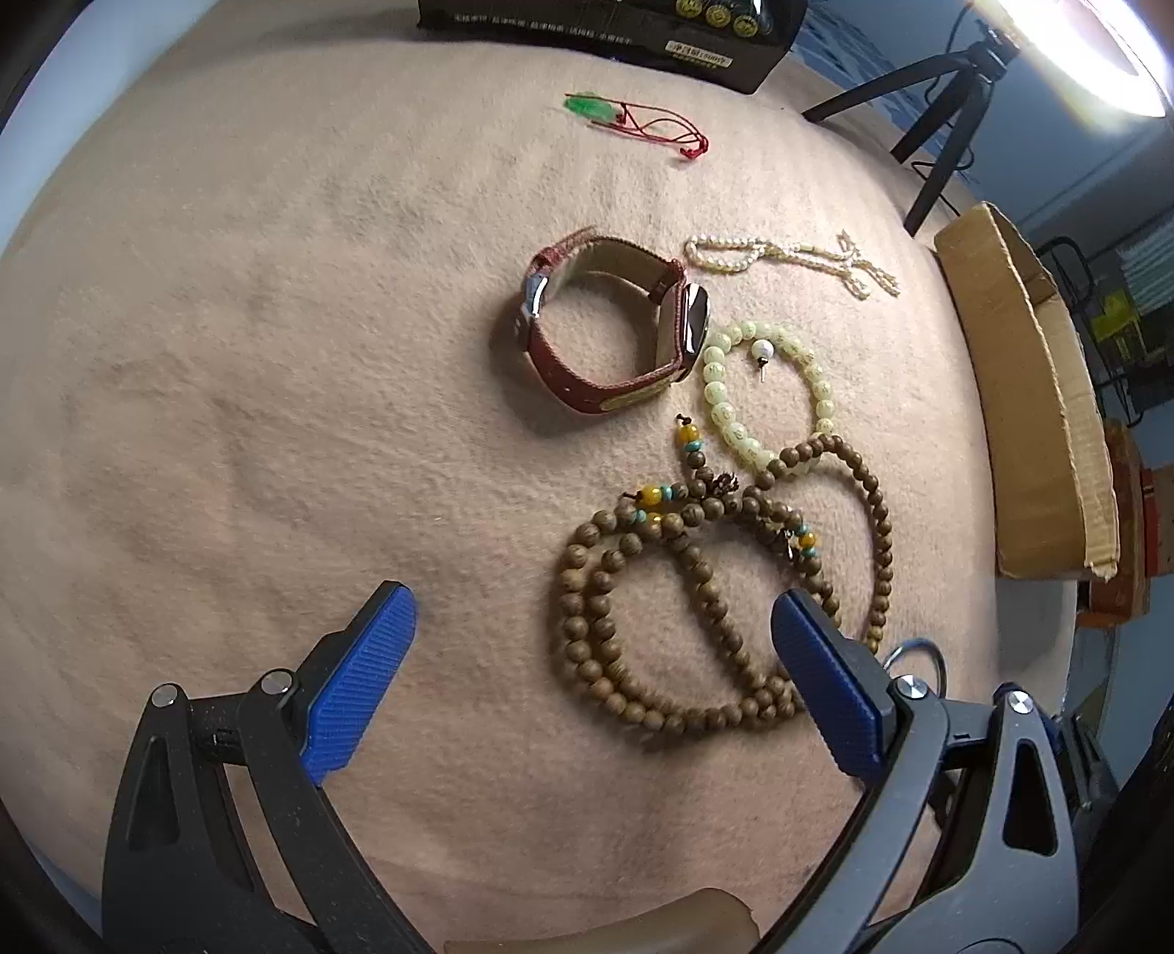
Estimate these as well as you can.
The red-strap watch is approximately 5.3 centimeters in width.
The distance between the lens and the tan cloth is 11.2 centimeters.
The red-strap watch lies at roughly 13.1 centimeters from the camera.
